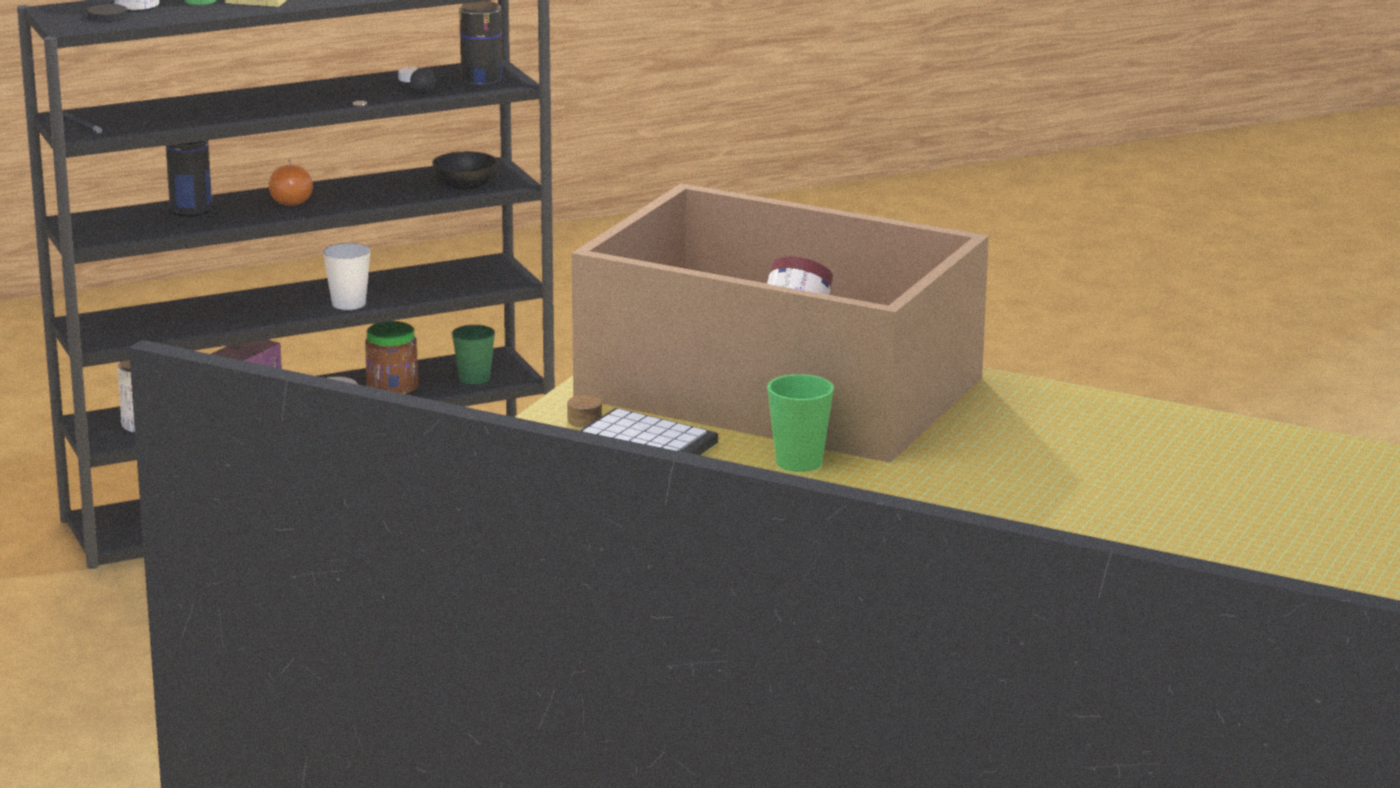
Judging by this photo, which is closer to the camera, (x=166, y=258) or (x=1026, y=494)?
(x=1026, y=494)

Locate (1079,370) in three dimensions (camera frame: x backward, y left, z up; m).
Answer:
(-5.515, -0.690, 0.043)

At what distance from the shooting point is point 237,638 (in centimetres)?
270.0

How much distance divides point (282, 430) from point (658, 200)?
931 millimetres

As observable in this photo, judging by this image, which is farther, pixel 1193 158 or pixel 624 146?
pixel 1193 158

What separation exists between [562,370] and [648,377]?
2.223 meters

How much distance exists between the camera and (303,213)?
4723 mm

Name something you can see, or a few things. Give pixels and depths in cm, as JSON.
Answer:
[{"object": "cylinder", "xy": [583, 410], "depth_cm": 325.7}]

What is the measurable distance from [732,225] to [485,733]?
1.004 m

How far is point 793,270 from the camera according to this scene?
3.287 metres

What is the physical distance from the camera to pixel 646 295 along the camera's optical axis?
3250mm

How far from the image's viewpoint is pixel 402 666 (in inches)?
103.36

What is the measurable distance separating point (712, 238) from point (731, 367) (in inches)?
11.38

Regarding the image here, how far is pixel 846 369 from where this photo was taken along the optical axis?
316.9cm

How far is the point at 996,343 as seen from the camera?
5.633 metres

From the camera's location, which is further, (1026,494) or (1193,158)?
(1193,158)

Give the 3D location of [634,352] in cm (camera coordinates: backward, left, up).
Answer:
(-328.3, 7.1, 4.5)

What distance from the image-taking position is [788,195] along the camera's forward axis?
6.396 meters
